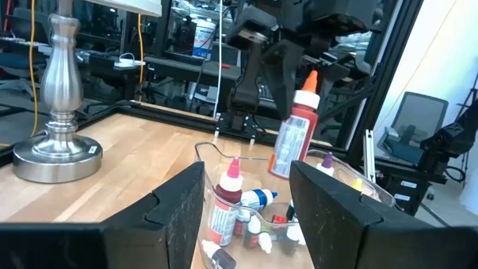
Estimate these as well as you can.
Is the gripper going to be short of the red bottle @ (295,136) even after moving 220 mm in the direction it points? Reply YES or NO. NO
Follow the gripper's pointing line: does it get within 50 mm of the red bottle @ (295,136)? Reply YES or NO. NO
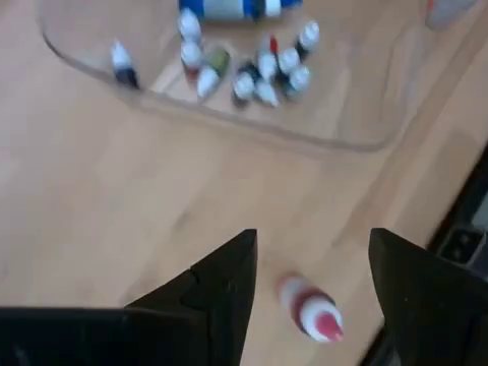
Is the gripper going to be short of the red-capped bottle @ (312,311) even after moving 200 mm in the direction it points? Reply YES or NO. NO
